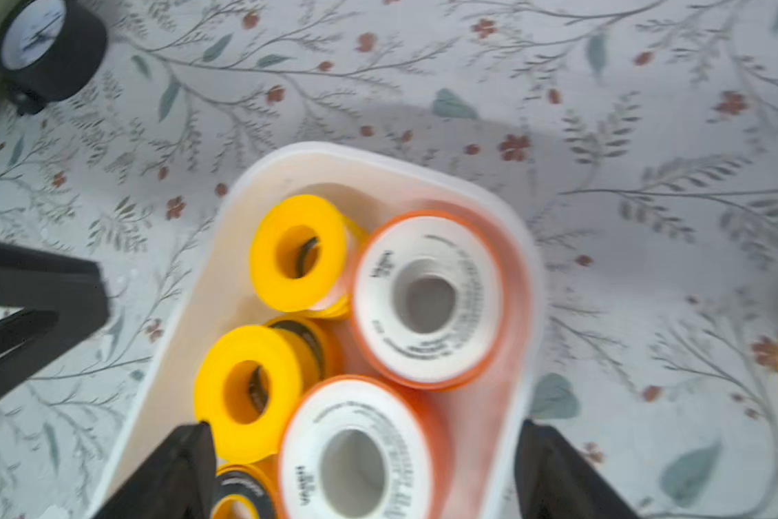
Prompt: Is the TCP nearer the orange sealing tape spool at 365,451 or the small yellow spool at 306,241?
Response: The orange sealing tape spool.

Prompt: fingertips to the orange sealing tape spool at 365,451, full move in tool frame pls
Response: 1 mm to the right, then 103 mm down, then 75 mm forward.

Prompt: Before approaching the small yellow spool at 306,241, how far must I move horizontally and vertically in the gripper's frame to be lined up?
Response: 33 mm to the left, then 53 mm down.

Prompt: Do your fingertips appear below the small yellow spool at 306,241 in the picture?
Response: Yes.

